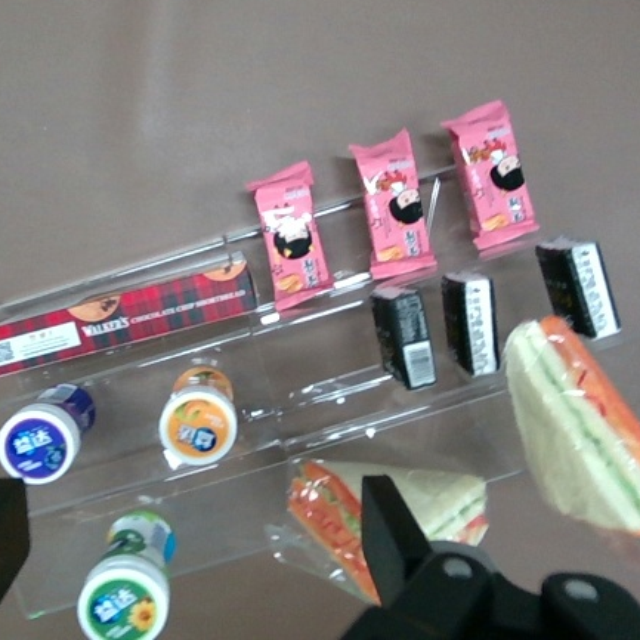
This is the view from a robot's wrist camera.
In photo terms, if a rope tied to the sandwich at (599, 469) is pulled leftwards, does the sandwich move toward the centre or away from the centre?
Toward the centre.
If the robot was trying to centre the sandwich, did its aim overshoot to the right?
No.
